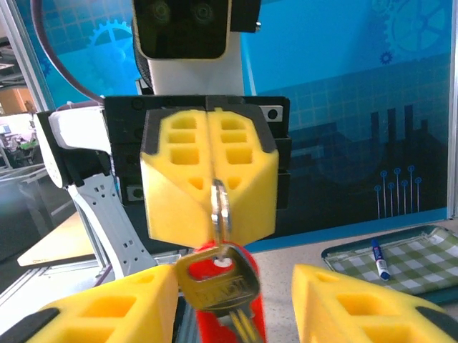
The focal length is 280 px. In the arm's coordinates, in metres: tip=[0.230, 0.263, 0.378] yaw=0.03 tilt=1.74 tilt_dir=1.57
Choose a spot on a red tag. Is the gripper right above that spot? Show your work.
Red tag: pixel (213, 332)
Going straight down, the gripper lands at: (234, 278)
Error right in the picture ≈ -0.009 m
Error up in the picture ≈ -0.010 m
Picture right, in the arm's axes = (cos(yaw), sin(yaw)) = (cos(0.03), sin(0.03)) = (1.000, 0.030)
Picture up, in the arm's axes = (-sin(yaw), cos(yaw)) = (-0.030, 1.000)
Move = error right × picture right + error up × picture up = -0.009 × (1.000, 0.030) + (-0.010) × (-0.030, 1.000) = (-0.009, -0.010) m
Target = tip + move = (0.230, 0.263) + (-0.009, -0.010) = (0.221, 0.253) m
Distance to move = √((-0.009)² + (-0.010)²) = 0.013 m
Lined up (within 0.02 m)? 0.013 < 0.02, so yes
